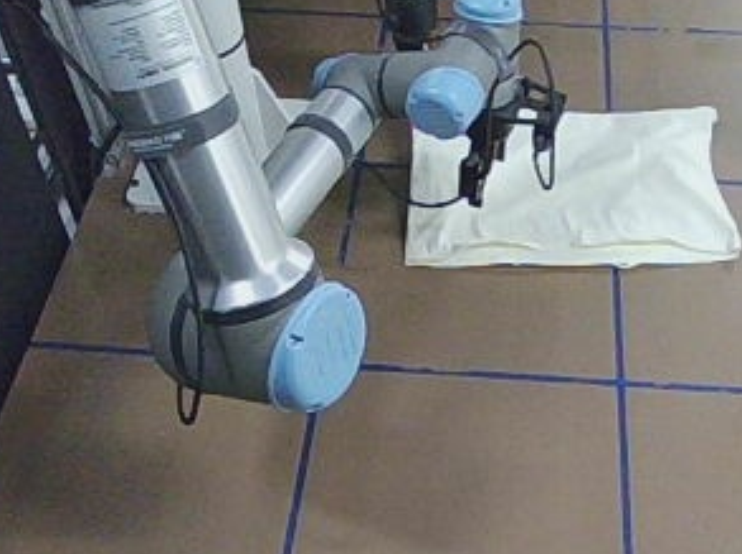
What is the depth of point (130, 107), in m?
0.692
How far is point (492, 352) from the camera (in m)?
1.262
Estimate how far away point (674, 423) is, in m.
1.193
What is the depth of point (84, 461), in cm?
116.0
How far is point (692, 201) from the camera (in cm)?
140.5
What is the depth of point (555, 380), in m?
1.237
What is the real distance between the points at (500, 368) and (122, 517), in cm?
51.0
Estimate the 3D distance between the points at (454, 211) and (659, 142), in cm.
34.9
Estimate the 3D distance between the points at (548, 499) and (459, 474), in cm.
11.2
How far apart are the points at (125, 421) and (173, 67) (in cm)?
63.0
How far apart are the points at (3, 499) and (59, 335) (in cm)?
25.5
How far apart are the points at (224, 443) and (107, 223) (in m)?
0.447
